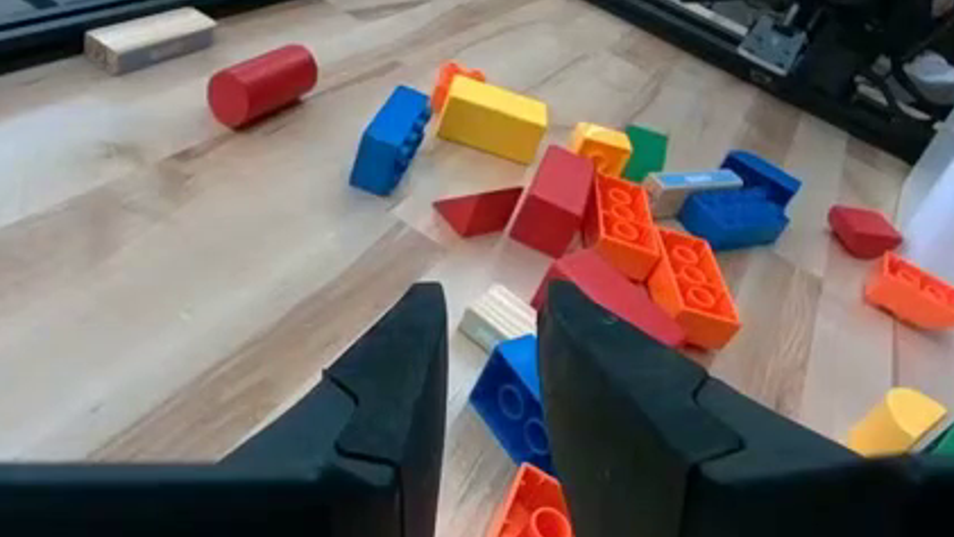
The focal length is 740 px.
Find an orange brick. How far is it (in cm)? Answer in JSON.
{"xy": [687, 279], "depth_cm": 37.1}
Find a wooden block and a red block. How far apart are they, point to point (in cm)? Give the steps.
Wooden block: at (137, 41), depth ≈ 40.1 cm
Red block: at (551, 216), depth ≈ 37.2 cm
Offset across the image ≈ 24.1 cm
Depth offset = 40.1 − 37.2 = 2.9 cm
Straight-line distance = √(offset across the image² + depth offset²) = √(24.1² + 2.9²) = 24.3 cm
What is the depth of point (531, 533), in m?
0.228
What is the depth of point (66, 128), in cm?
34.9
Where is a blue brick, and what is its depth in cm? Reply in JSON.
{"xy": [390, 143], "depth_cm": 36.4}
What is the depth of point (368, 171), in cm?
37.5
